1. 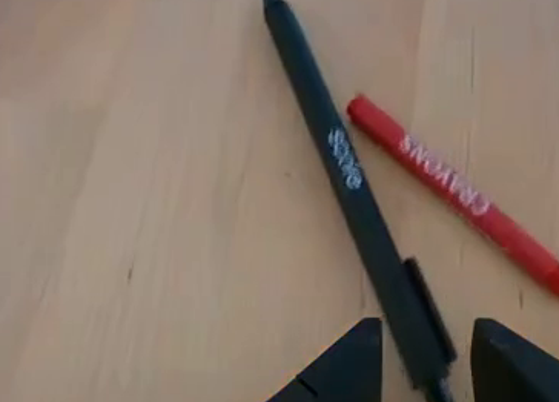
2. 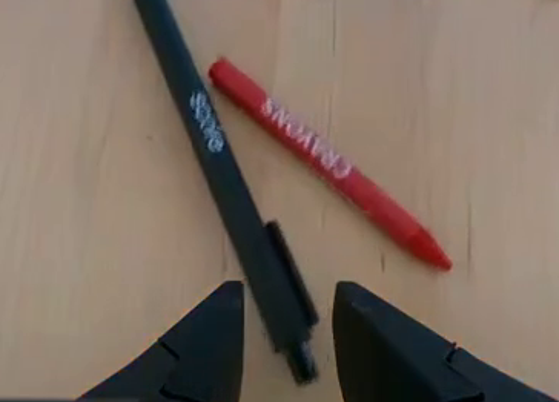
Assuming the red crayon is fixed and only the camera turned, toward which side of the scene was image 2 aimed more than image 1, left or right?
right
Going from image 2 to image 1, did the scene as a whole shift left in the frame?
no
